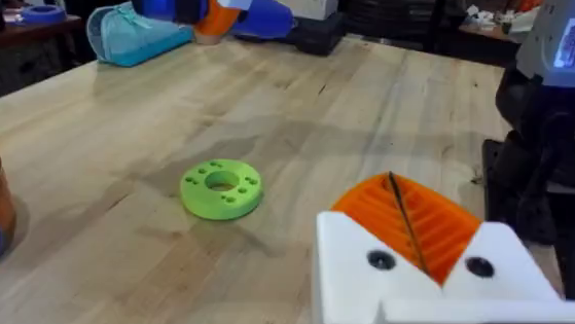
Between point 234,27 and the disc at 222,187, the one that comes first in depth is point 234,27.
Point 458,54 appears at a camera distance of 152.1 cm.
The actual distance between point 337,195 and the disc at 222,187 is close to 13.3 cm.
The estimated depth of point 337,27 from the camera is 85.6 cm.
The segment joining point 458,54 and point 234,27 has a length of 141.0 cm.
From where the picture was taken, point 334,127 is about 57.0 cm away.
